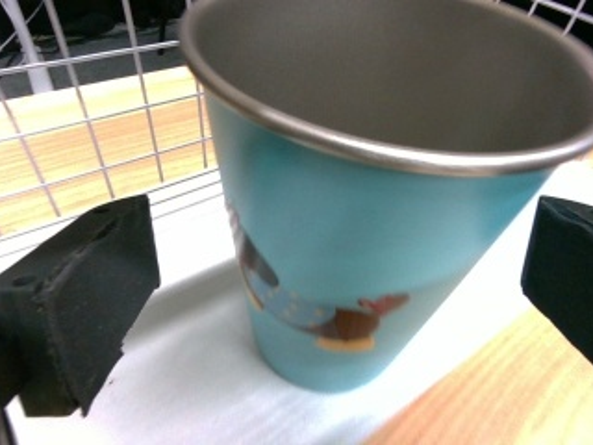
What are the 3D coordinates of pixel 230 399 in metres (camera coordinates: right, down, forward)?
(-0.024, 0.064, 0.146)

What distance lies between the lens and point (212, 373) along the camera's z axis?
0.152 meters

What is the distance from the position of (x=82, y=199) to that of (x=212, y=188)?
7.7 centimetres

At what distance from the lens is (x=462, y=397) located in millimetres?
159

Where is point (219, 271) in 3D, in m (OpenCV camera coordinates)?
(-0.035, 0.022, 0.184)

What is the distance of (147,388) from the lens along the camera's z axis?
0.147 metres

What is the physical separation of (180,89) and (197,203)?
6.35 inches

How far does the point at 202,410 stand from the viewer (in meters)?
0.143

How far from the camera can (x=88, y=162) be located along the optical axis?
10.28 inches

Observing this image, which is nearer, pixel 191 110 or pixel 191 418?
pixel 191 418

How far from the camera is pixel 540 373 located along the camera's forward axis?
6.66 inches

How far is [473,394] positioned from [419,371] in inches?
0.95

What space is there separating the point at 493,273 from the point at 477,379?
57 millimetres

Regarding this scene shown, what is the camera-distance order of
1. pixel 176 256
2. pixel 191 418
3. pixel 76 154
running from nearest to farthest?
pixel 191 418
pixel 176 256
pixel 76 154

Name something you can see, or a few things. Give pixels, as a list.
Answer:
- light-blue metal cup (364, 230)

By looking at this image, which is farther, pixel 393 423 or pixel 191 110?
pixel 191 110

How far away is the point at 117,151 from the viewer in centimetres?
27.0

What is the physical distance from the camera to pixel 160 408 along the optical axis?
14.3 centimetres
